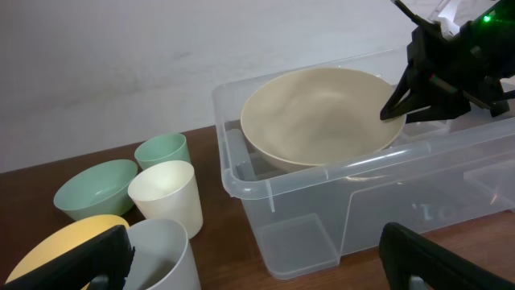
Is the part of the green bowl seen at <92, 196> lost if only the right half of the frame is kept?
yes
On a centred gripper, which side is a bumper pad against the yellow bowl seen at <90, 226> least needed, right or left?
right
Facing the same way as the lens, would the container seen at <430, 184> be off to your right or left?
right
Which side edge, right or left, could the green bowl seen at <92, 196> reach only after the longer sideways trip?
right
